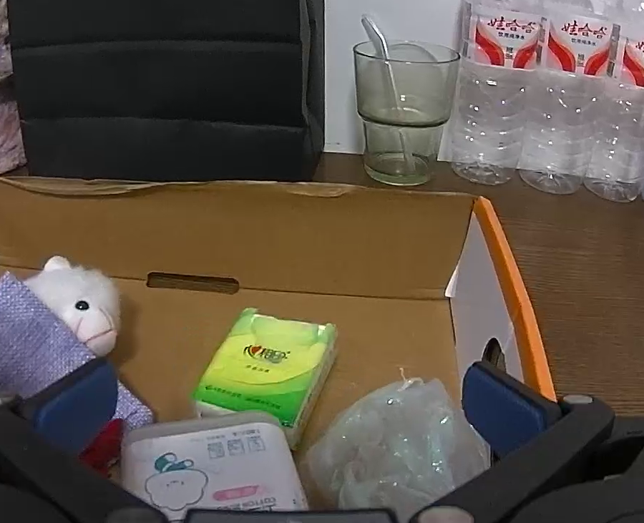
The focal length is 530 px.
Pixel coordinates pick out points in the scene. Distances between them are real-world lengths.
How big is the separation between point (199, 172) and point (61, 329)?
212 millimetres

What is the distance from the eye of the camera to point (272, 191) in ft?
0.916

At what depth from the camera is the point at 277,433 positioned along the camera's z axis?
0.187 meters

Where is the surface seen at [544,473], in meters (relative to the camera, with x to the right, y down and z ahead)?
(0.032, 0.030, 0.067)

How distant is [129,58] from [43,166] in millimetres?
137

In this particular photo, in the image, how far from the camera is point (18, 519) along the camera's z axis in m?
0.051

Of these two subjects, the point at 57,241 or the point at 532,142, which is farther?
the point at 532,142

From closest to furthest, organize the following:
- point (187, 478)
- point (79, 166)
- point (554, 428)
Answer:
point (554, 428) → point (187, 478) → point (79, 166)

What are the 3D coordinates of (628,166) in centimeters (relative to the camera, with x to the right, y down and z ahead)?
(27.6, -8.2, 41.6)

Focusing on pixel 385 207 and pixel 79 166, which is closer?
pixel 385 207

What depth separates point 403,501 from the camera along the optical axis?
155mm

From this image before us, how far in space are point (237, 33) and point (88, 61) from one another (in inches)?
5.07

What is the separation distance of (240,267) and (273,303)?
2.9 centimetres

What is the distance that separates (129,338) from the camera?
28.1cm

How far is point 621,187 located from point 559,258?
0.475ft

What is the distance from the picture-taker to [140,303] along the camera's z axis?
304 millimetres

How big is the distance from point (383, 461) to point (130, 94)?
335 mm

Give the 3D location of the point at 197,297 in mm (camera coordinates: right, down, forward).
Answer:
(-74, 22, 312)

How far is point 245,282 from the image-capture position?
0.318 meters

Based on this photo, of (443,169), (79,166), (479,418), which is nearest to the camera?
(479,418)

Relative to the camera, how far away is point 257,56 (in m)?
0.346

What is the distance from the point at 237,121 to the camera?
0.378 m
